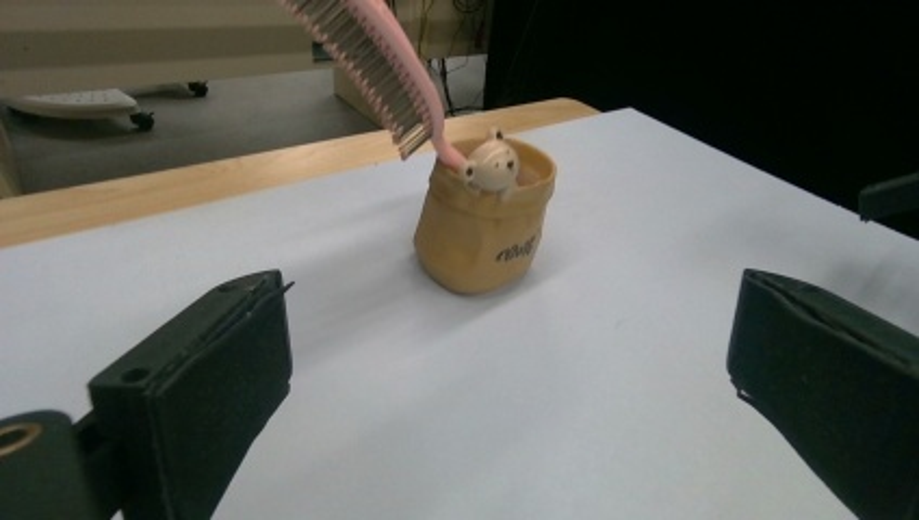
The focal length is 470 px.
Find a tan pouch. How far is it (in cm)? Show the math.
Position in the image: (480, 230)
Endpoints: (426, 200), (541, 230)
Size in the image = √((541 - 426)² + (230 - 200)²) = 119 px
Real size ≈ 7.4 cm
Distance from the camera = focal length · real size / size in the image = 470 · 7.4 / 119 = 29.2 cm
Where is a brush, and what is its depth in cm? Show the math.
Position in the image: (356, 27)
Endpoints: (362, 92), (413, 52)
Size in the image = √((413 - 362)² + (92 - 52)²) = 65 px
Real size ≈ 2.9 cm
Distance from the camera = focal length · real size / size in the image = 470 · 2.9 / 65 = 21.0 cm
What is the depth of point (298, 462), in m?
0.21
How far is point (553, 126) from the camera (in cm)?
55.3
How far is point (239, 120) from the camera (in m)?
1.75
